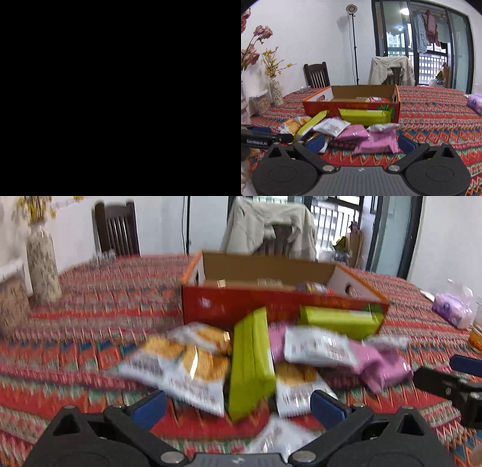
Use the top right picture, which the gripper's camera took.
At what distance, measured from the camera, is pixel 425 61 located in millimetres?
3128

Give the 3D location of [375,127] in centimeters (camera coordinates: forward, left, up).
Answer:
(25.2, -3.1, -4.4)

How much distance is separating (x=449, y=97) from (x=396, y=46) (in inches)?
70.18

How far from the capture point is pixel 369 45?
5.884ft

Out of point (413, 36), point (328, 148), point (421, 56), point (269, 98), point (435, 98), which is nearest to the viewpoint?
point (328, 148)

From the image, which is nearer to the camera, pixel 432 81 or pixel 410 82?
pixel 410 82

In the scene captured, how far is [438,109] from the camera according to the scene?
1.243 feet

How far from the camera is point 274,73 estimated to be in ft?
1.672

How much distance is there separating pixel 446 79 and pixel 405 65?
3021 millimetres

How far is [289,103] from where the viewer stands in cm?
57.2

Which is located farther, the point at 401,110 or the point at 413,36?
the point at 413,36

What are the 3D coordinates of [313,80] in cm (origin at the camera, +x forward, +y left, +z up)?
(105.3, 50.1, 29.2)

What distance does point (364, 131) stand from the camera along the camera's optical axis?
0.243 m

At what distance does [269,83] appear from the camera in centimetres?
50.2

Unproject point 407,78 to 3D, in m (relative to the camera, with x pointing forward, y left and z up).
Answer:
(1.146, -0.512, 0.342)

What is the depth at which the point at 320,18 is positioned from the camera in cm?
103.2

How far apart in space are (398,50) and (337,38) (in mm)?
1168

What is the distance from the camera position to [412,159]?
0.063 meters

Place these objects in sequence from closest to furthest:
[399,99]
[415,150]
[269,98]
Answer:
[415,150] < [399,99] < [269,98]

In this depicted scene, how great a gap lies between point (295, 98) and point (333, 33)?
4.464 feet

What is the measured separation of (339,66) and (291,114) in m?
1.495

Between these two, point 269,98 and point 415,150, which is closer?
point 415,150

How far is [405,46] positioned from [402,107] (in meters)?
1.974
